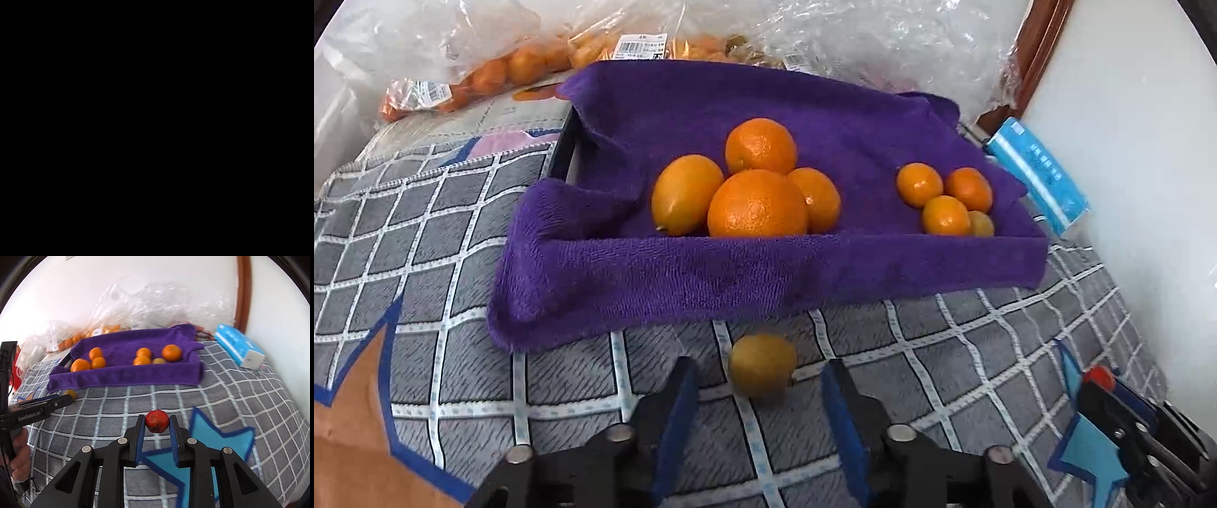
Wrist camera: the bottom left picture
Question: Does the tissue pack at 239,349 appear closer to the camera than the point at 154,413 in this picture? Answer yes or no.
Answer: no

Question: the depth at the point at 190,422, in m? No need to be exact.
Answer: 0.16 metres

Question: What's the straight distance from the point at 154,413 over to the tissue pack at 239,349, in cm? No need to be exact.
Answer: 27 centimetres

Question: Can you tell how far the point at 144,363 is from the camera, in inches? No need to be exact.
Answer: 9 inches

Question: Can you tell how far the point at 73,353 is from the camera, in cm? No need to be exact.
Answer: 28 centimetres

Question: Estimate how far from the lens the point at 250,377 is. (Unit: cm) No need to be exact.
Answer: 21 centimetres

